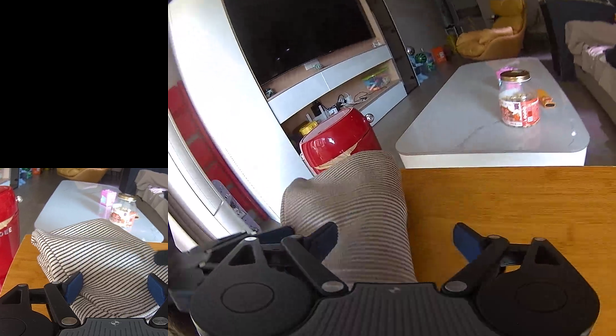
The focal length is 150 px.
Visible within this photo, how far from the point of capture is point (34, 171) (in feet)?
12.526

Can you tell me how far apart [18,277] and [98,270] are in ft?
0.448

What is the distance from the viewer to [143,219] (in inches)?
31.48

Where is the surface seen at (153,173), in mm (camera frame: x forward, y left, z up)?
(1861, -963, 1139)

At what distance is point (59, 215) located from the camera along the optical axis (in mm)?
712

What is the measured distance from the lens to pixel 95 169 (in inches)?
76.42

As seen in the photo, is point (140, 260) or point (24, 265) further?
point (24, 265)

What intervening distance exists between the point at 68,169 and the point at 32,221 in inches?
37.70

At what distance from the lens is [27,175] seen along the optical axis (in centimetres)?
297.8

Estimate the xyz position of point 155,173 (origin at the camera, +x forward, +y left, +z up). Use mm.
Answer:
(1860, -1000, 1141)

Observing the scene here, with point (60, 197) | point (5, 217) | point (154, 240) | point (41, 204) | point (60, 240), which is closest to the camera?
point (60, 240)

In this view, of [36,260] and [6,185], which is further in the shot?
[6,185]

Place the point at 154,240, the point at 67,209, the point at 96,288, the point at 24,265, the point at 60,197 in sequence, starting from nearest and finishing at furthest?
the point at 96,288 < the point at 24,265 < the point at 154,240 < the point at 67,209 < the point at 60,197

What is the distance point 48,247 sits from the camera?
0.558ft

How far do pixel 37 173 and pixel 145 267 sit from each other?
4.542m

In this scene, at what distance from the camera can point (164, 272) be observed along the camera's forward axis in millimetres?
158

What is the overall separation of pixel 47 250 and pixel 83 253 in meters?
0.042

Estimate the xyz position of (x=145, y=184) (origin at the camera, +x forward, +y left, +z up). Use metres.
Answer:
(1.845, -0.821, 0.924)

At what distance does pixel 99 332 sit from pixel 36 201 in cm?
230.2

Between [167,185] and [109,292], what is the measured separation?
7.484ft

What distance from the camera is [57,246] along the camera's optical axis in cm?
16.8

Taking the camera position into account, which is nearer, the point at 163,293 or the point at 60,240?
the point at 163,293

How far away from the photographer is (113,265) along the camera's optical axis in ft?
0.516
